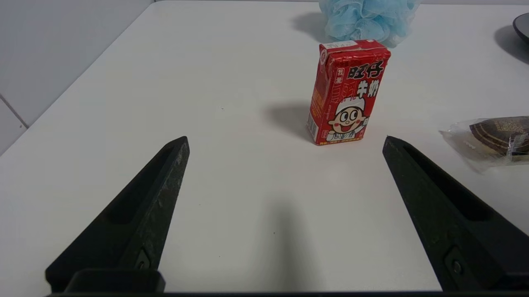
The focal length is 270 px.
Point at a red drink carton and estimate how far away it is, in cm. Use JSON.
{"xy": [353, 60], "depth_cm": 19.3}
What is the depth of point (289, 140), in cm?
25.4
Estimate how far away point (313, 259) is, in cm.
17.7
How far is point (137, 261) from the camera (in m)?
0.070
